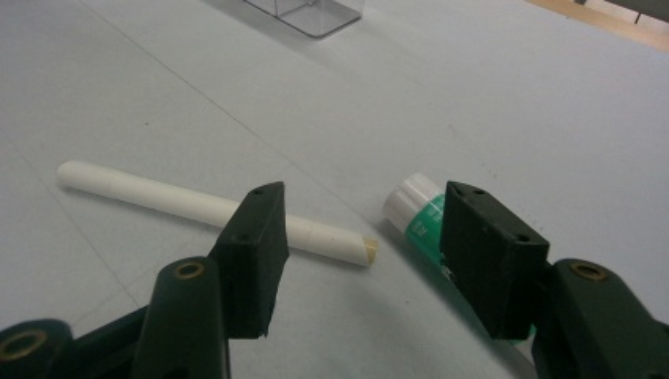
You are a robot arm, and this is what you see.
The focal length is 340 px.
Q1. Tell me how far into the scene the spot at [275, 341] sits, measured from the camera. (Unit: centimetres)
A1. It's roughly 12.7 centimetres from the lens.

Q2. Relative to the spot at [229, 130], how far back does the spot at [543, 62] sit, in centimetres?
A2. 6.7 centimetres, approximately.

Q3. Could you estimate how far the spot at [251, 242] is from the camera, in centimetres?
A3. Looks like 6.9 centimetres.

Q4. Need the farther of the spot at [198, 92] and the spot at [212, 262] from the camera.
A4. the spot at [198, 92]

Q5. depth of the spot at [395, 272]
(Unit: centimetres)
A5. It's roughly 14.7 centimetres from the lens.

